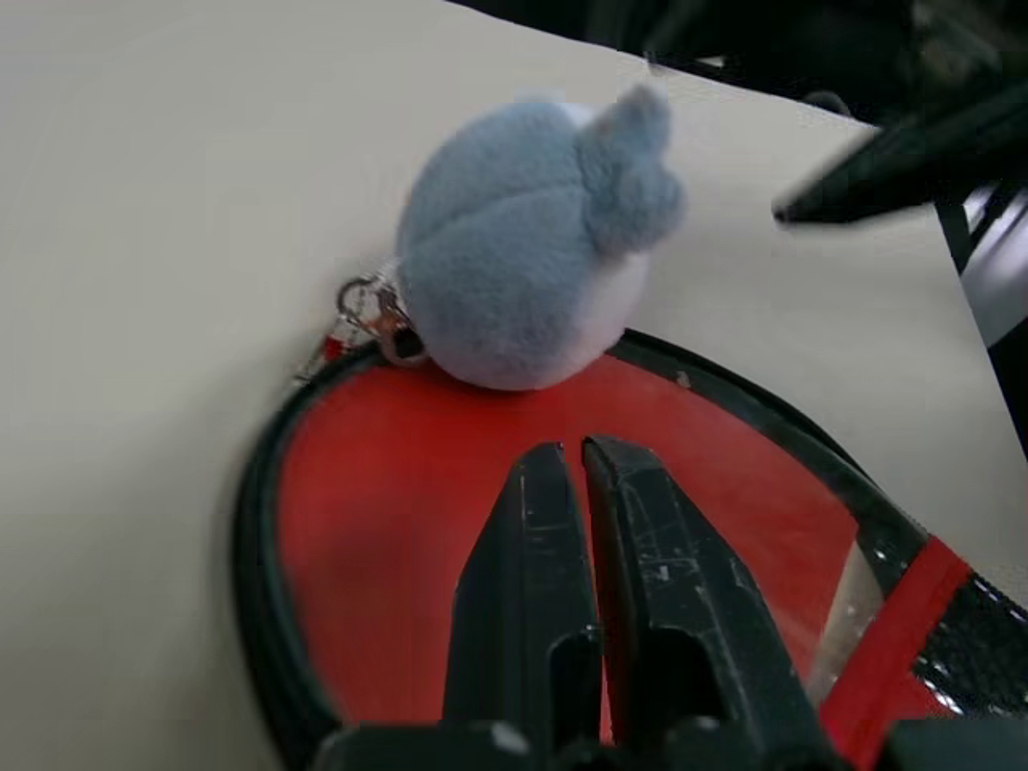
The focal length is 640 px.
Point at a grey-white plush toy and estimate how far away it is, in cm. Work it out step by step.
Position in the image: (534, 217)
Edges: (398, 262), (675, 226)
Span in the image = sqrt((675 - 398)^2 + (262 - 226)^2) = 279 px
Physical span ≈ 7.4 cm
Distance = focal length * physical span / span in the image = 640 * 7.4 / 279 = 17.0 cm
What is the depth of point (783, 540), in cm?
18.7
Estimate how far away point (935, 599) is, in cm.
17.5
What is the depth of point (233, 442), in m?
0.184
